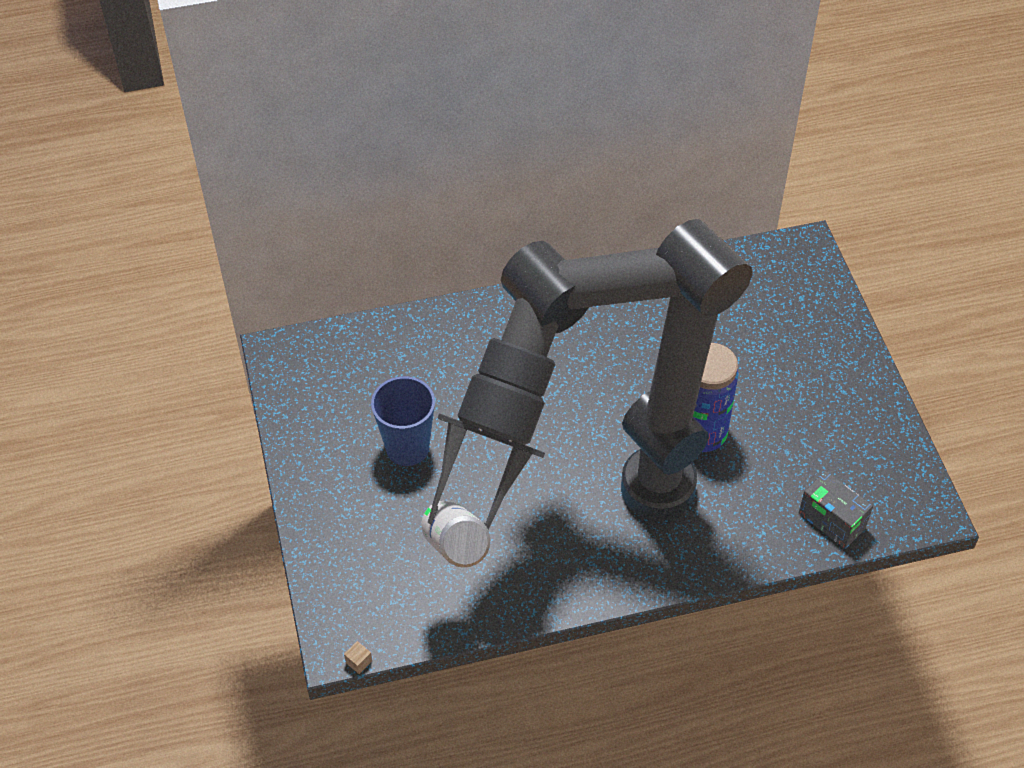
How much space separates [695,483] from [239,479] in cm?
109.5

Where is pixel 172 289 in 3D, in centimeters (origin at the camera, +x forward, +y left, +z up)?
(302.7, 63.2, 17.6)

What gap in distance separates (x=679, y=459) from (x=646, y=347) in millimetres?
279

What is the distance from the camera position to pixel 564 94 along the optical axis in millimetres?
2120

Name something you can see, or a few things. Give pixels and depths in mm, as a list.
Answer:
- cup [404,410]: 1980 mm
- block [358,657]: 1806 mm

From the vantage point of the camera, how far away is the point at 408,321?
6.931ft

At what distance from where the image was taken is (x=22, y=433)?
2838 mm

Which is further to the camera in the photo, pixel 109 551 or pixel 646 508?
pixel 109 551

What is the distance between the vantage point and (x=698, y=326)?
1676 mm

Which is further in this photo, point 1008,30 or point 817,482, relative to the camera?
point 1008,30

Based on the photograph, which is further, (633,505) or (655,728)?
(655,728)

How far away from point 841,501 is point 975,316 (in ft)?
3.986

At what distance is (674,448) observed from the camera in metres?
1.812

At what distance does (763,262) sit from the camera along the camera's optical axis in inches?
85.35

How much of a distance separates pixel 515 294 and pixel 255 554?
113.8 cm

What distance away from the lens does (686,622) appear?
2614 millimetres

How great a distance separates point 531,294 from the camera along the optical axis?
168.7cm

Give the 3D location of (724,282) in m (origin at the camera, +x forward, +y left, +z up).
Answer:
(1.613, -0.211, 0.101)
